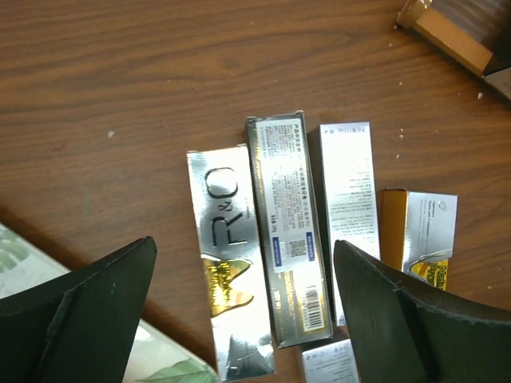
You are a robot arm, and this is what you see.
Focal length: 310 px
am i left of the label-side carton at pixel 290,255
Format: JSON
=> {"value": true}
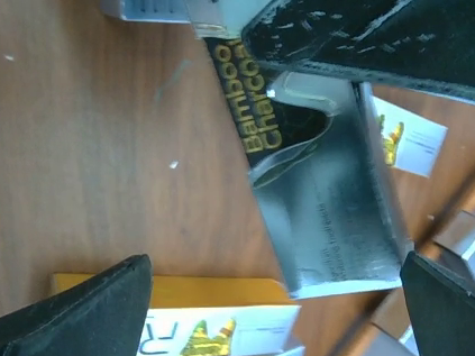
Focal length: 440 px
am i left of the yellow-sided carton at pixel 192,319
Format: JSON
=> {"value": false}
